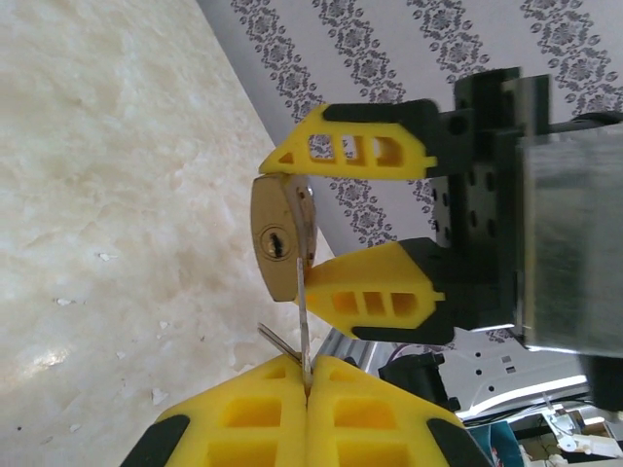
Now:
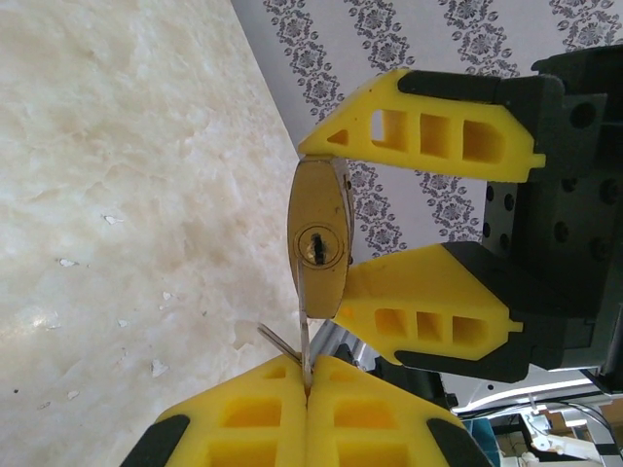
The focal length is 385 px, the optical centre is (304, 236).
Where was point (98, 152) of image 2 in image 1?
[90, 193]
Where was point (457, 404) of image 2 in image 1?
[459, 407]
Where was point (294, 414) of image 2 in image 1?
on the gripper
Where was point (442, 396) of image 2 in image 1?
[445, 400]
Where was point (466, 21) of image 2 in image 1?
[442, 32]
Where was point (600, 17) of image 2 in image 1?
[571, 17]
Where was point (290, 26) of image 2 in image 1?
[273, 52]
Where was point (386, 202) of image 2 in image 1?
[382, 213]
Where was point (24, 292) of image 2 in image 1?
[24, 333]
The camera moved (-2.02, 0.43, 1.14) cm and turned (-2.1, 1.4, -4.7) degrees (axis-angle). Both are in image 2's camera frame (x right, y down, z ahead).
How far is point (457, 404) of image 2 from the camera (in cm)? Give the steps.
Same point in image 1: (459, 407)
Lens distortion: small
Without the rotation = (459, 407) rotated by (2.1, -1.4, 4.7) degrees = (432, 400)
Parallax in x = 432 - 457 = -25 px
Pixels from centre = 432 - 304 = 128 px
Depth = (focal length * move right - pixels from centre * move ahead) / parallax = (385 * (-2.02) - 128 * 1.14) / (-25) = (-777.7 - 145.92) / (-25) = -923.62 / (-25) = 36.9 cm
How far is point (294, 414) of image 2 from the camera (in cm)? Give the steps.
Same point in image 1: it moves with the camera, so can't triangulate
Depth ≈ 6.5 cm
